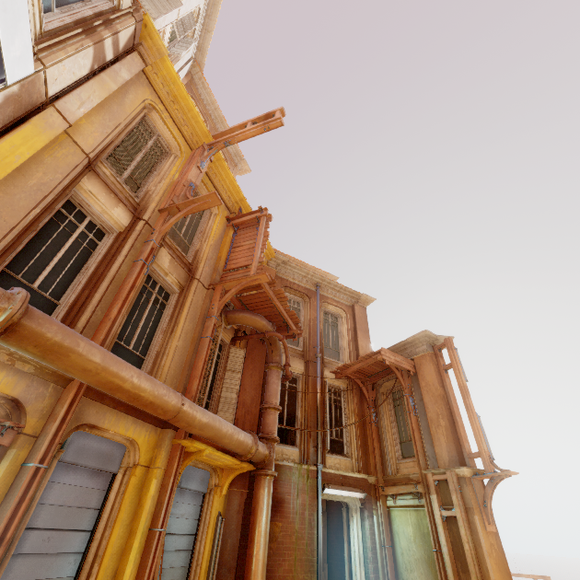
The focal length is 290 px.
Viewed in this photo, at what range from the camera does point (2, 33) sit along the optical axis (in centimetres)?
373

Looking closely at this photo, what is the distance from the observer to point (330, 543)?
35.7ft

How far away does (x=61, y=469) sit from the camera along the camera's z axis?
185 inches

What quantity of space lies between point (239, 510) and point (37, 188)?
8.83 metres

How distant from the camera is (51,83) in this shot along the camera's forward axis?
5.15 meters

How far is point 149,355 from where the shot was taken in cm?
701

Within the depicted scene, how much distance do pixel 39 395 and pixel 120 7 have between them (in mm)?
8338

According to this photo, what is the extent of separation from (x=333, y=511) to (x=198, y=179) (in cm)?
1281

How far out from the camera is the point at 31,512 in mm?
4160

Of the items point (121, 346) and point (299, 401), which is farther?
point (299, 401)

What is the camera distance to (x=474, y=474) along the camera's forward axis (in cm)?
855

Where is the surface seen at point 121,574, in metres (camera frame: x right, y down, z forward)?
(-2.81, 4.74, 4.92)

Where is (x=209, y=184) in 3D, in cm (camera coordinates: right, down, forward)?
(-284, -372, 1039)

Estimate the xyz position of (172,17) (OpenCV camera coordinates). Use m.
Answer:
(-3.84, -8.89, 9.63)

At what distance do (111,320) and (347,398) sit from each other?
991 centimetres

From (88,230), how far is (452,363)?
11.3 meters

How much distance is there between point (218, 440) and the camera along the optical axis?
21.7 ft

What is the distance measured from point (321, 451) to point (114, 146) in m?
11.0

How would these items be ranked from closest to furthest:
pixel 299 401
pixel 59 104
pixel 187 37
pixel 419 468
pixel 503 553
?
pixel 59 104 → pixel 503 553 → pixel 419 468 → pixel 299 401 → pixel 187 37

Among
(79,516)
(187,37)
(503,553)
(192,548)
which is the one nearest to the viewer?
(79,516)

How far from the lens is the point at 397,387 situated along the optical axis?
12269 mm

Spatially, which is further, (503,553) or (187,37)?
(187,37)
